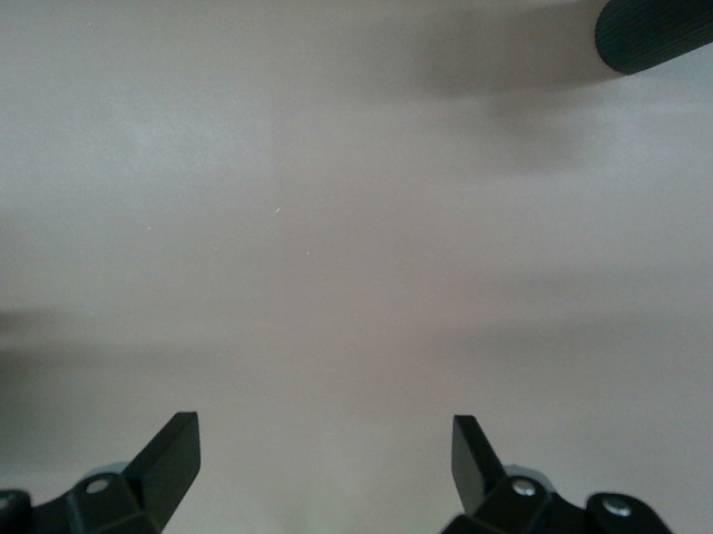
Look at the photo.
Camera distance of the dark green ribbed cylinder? 44.4 cm
